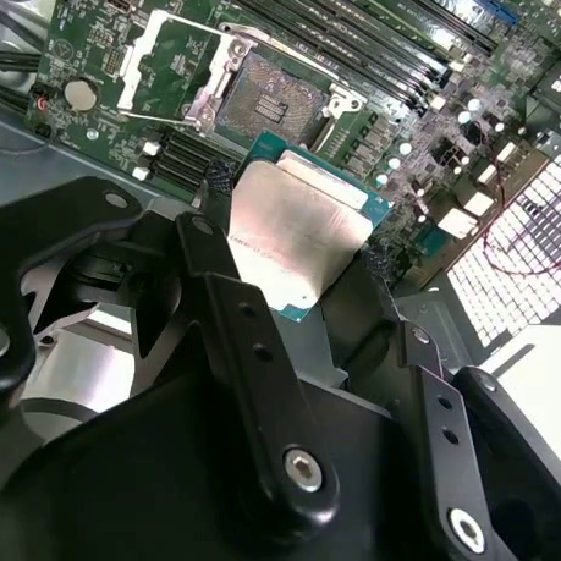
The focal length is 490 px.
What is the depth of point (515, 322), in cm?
27.4
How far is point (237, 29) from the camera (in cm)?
28.9
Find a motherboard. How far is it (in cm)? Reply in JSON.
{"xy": [397, 77], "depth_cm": 30.3}
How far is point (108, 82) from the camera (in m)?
0.31
